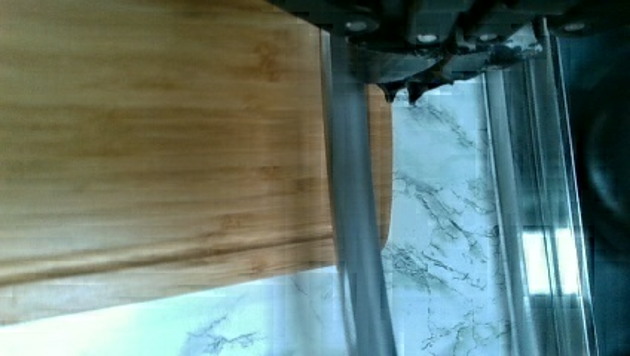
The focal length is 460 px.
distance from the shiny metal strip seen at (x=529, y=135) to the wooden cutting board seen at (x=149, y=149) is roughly 24.1 cm
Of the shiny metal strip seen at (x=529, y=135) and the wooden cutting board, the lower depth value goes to the wooden cutting board.
